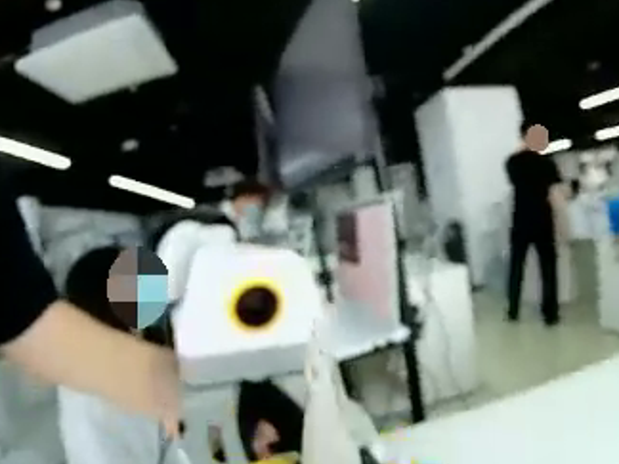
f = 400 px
how far away is the spot at (562, 73) from the camera in this shot
(in metres) Format: JSON -> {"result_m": 4.20}
what depth is the spot at (583, 247) at
(in metres) Format: JSON -> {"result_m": 3.11}
Depth to the spot at (493, 296), please. (in metres) Format: JSON -> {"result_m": 4.13}
Which one is closer up, the spot at (247, 21) or the spot at (159, 39)? Format: JSON -> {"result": "spot at (159, 39)"}
Between the spot at (600, 405) and the spot at (581, 270), which is further from where the shot was taken? Format: JSON -> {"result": "spot at (581, 270)"}
